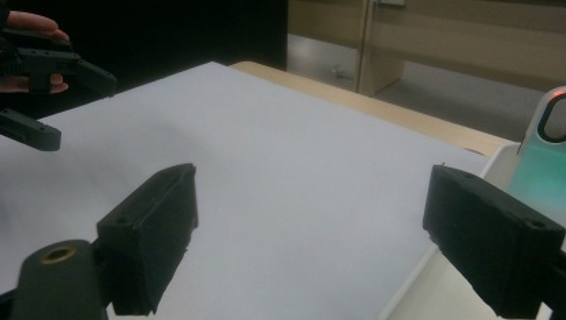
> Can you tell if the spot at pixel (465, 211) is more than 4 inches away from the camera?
No.
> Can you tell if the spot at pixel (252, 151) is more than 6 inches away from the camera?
Yes.
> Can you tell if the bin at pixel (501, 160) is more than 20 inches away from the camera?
No.
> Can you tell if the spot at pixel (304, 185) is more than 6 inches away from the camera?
Yes.
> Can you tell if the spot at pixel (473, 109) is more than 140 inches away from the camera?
No.
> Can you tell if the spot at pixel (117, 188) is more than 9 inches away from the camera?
Yes.
